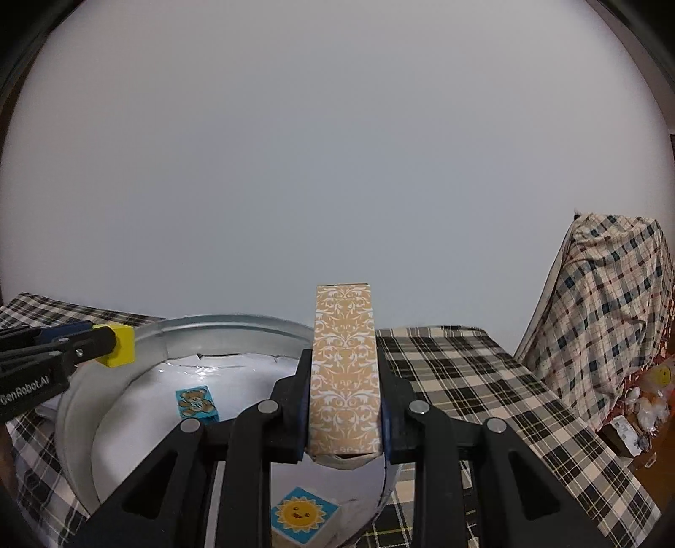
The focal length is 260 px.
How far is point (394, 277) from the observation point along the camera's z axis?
396 millimetres

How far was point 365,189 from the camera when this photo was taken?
345 millimetres

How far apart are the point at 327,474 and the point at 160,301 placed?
36.9cm

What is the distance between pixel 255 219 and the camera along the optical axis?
34.0 centimetres

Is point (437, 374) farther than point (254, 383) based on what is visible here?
Yes

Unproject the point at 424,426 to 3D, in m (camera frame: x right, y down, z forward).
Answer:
(0.026, 0.042, 0.068)

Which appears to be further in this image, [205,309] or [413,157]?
[205,309]

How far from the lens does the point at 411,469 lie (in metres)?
0.17

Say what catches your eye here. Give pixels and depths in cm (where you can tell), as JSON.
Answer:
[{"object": "tall tan patterned box", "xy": [344, 371], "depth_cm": 9.6}, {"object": "teddy bear block", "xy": [195, 403], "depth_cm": 17.1}, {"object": "sun block", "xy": [302, 516]}]

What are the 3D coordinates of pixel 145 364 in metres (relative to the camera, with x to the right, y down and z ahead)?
(-0.208, 0.080, 0.211)

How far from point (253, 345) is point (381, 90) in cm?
38.9

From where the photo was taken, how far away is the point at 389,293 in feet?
1.33

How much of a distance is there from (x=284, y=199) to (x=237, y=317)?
0.17m

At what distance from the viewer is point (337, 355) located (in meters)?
0.10

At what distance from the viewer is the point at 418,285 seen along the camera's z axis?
40.7 centimetres

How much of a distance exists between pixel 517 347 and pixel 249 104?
0.72 metres

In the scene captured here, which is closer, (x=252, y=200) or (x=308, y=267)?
(x=252, y=200)

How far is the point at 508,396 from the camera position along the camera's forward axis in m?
0.26
